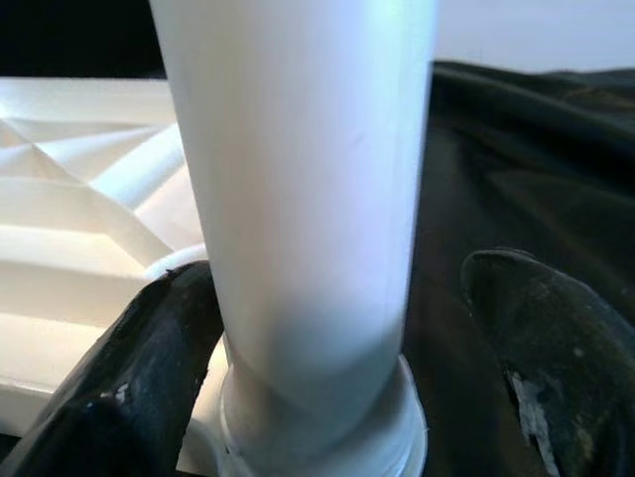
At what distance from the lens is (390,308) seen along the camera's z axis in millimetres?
80

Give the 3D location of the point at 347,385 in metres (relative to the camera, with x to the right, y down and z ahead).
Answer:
(0.006, 0.030, 0.080)

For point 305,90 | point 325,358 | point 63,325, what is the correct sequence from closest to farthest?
point 305,90
point 325,358
point 63,325

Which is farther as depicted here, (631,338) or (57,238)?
(57,238)

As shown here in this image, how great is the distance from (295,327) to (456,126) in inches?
13.19

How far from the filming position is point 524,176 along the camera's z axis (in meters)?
0.292

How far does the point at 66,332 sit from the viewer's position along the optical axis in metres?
0.177

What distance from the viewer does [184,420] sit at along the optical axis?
71 mm

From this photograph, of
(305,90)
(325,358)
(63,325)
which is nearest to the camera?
(305,90)

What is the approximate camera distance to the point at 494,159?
0.312 m

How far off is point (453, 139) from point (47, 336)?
31.5cm

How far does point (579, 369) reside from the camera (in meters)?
0.062

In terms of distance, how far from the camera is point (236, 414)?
0.094 metres

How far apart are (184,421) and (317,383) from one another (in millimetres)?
25

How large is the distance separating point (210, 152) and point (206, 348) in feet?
0.128

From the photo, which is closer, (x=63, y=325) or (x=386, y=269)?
(x=386, y=269)

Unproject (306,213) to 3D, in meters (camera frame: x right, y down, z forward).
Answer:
(-0.002, -0.003, 0.061)

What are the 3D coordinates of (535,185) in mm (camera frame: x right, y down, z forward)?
(153, -34, 281)

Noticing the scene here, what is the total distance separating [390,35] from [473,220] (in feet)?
0.719

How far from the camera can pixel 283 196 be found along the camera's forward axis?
6.0 centimetres

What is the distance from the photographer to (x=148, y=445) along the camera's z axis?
0.061 meters

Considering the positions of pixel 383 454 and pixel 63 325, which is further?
pixel 63 325

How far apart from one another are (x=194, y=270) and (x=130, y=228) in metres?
0.171
